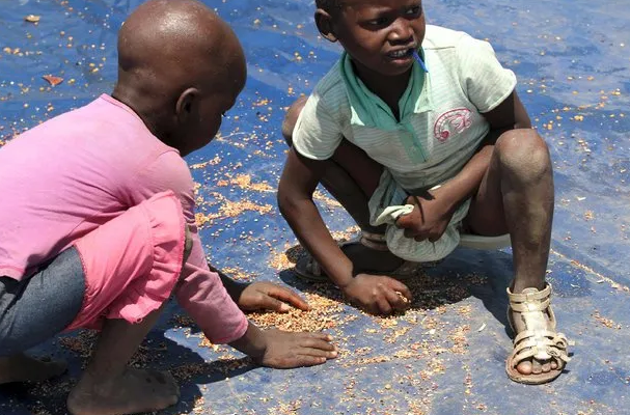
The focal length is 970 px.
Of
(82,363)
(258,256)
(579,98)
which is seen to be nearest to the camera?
(82,363)

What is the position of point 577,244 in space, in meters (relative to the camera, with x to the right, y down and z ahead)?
(0.87, 0.12, 3.23)

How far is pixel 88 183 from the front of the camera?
234 centimetres

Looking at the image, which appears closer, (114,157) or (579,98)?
(114,157)

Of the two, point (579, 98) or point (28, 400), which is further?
point (579, 98)

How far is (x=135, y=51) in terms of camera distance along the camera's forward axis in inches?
95.7

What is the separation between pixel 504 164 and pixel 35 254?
1261 millimetres

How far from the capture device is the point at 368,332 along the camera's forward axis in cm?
286

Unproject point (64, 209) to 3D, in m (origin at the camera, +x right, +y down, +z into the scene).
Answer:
(-0.59, 0.00, 2.31)

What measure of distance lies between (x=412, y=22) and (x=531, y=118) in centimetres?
149

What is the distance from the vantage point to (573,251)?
3196 millimetres

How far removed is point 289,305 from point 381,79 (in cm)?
75

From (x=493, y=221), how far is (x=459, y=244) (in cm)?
19

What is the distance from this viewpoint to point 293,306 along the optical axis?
2.99 m

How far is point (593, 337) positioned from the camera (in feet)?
9.06

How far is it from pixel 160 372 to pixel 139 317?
0.30 m

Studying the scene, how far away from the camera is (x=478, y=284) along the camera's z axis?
10.1 ft

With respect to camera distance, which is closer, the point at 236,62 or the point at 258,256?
the point at 236,62

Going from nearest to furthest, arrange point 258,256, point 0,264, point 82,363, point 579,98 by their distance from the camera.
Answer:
point 0,264 < point 82,363 < point 258,256 < point 579,98

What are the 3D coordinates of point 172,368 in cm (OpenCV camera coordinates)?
(-40, 45, 271)

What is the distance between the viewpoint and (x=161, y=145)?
7.94 ft

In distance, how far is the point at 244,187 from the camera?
3.65 m

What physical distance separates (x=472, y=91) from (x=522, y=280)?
0.56 metres
